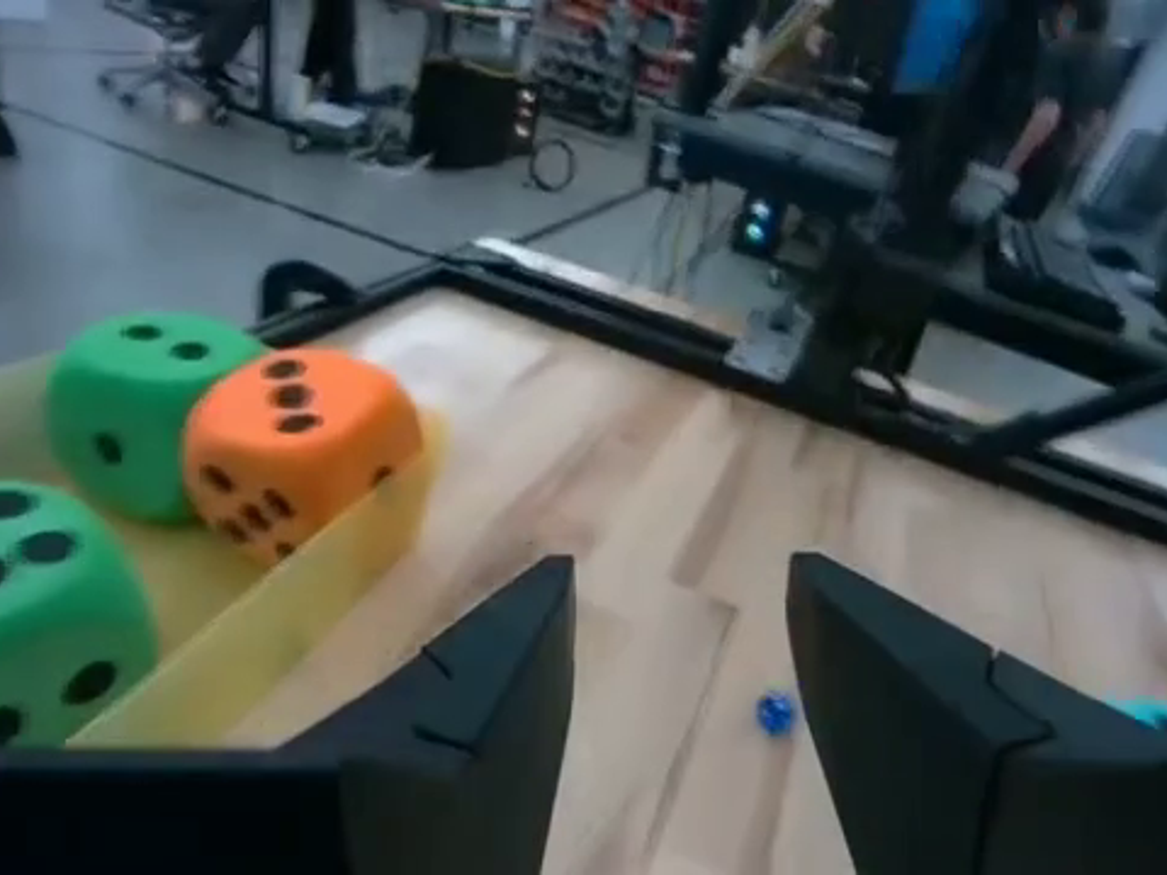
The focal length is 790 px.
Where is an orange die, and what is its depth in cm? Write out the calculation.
Pixel: (305, 426)
Opposite edges: (197, 510), (384, 369)
Size in the image = sqrt((384 - 197)^2 + (510 - 369)^2) = 234 px
Actual size: about 10.4 cm
Depth = focal length * actual size / size in the image = 790 * 10.4 / 234 = 35.1 cm
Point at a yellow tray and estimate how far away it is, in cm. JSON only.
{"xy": [246, 618], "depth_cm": 28.1}
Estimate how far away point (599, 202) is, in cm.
472.1
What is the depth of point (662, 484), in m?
0.52
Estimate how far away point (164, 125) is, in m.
4.26
